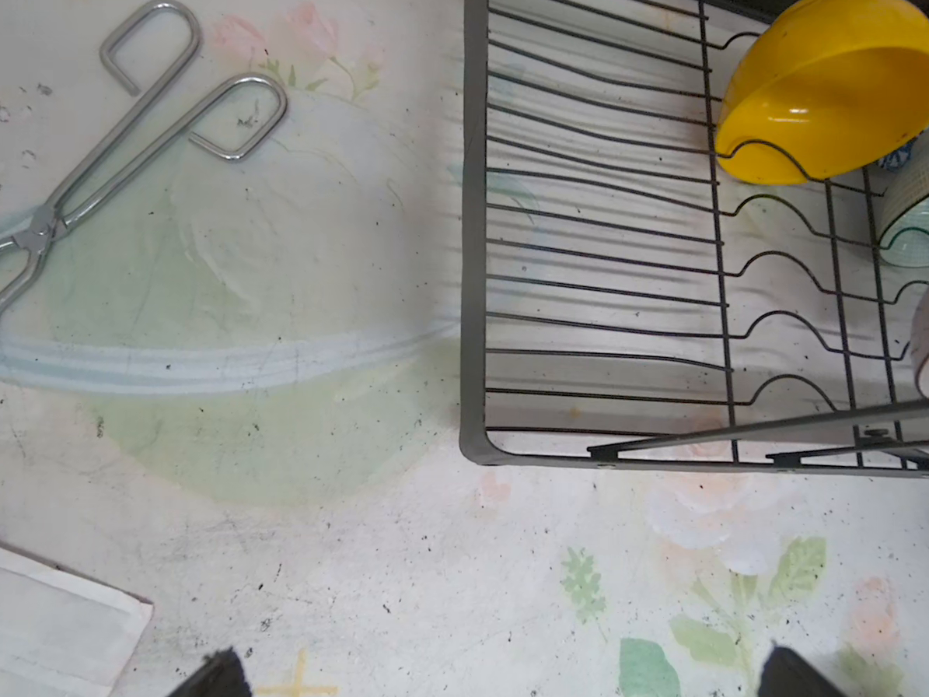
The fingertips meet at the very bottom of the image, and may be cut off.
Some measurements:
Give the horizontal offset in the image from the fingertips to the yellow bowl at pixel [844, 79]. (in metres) 0.197 m to the right
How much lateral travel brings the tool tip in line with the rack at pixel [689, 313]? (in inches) 4.4 in to the right
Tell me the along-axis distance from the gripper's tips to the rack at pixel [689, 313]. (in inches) approx. 9.4 in
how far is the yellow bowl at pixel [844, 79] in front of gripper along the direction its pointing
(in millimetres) approx. 278 mm
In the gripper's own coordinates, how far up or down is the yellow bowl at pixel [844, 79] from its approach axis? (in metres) 0.100 m up
